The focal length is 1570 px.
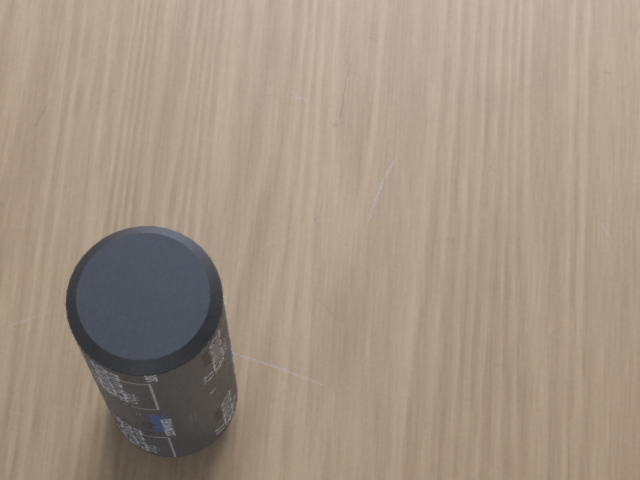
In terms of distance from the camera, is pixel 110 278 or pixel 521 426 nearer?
pixel 110 278

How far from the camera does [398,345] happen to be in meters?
0.661

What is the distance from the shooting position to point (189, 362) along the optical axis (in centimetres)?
52.5

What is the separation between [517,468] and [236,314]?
0.438 feet

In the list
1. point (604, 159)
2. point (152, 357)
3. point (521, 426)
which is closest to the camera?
point (152, 357)

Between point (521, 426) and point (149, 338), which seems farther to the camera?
point (521, 426)

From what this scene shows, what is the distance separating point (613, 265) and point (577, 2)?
12.8 cm

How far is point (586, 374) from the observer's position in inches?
25.86

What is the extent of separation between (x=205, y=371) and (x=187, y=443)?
81 mm

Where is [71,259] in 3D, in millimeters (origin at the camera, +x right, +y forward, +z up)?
(-106, 672, -8)

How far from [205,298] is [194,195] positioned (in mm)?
163

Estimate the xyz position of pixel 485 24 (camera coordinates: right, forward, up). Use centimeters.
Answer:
(7.5, 71.3, 9.8)

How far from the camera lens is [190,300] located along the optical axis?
526mm

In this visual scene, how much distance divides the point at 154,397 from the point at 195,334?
0.128 feet

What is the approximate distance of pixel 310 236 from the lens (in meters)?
0.677

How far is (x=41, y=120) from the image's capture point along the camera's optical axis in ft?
2.280

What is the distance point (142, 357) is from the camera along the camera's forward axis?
0.519 m

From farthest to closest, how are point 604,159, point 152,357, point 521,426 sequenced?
point 604,159, point 521,426, point 152,357

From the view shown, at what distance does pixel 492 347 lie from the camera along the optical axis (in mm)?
661

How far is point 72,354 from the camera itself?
65.8 cm

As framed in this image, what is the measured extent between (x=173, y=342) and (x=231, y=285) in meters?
0.149

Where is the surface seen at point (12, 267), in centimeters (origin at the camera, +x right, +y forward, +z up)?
(-13.1, 67.1, -1.2)
